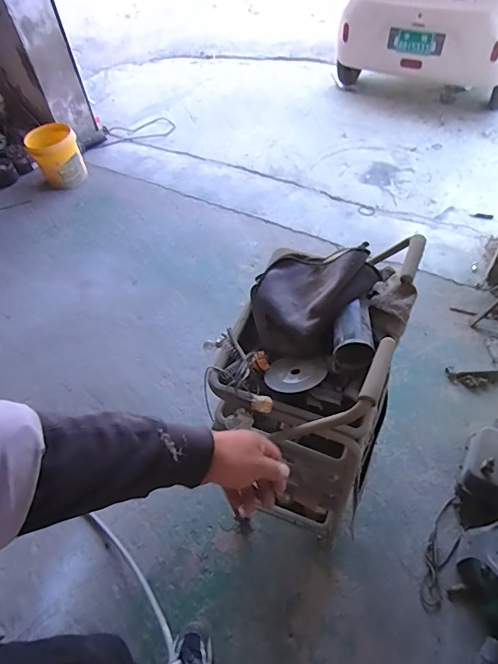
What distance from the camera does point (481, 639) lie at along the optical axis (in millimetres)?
1077

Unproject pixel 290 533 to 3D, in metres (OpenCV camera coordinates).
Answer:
(0.123, 0.596, 1.306)

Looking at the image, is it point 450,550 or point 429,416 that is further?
point 429,416

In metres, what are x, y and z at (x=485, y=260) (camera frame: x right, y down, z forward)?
(1.024, -0.309, 1.914)

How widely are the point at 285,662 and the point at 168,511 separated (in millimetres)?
502

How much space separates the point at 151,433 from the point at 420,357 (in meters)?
1.412

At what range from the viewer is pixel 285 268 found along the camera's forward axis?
2.732 feet

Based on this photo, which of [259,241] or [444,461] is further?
[259,241]

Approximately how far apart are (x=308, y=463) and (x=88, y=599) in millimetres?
850

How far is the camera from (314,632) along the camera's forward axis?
1136 millimetres

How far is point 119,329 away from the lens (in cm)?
187.7

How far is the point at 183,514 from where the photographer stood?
1.343 m

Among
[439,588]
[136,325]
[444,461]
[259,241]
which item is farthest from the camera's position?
[259,241]

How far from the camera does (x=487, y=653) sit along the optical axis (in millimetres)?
1053

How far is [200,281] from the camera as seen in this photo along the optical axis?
2.002 metres

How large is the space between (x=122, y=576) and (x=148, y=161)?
7.322ft

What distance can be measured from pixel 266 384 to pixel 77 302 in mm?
1489

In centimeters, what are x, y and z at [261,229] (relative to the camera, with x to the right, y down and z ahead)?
(6.1, -49.9, 215.6)

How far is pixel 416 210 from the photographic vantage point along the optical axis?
2.239m

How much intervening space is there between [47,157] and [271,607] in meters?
2.391

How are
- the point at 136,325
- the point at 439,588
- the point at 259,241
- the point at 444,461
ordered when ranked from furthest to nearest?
the point at 259,241 → the point at 136,325 → the point at 444,461 → the point at 439,588

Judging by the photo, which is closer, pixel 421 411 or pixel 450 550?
pixel 450 550

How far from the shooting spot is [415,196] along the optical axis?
7.560 ft
